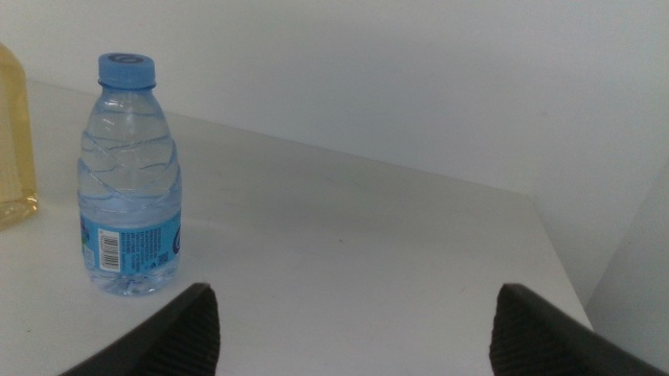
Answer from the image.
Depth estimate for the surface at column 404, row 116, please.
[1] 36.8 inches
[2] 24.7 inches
[2]
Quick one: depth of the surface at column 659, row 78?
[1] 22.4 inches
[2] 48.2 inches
[1]
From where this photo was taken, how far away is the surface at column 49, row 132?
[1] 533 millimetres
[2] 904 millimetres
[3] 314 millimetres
[1]
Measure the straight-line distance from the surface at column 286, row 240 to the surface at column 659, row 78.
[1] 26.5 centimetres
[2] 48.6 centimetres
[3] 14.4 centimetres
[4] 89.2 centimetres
[2]
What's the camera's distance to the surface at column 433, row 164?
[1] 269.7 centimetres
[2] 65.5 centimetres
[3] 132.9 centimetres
[2]
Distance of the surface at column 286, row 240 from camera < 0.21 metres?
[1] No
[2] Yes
[1]
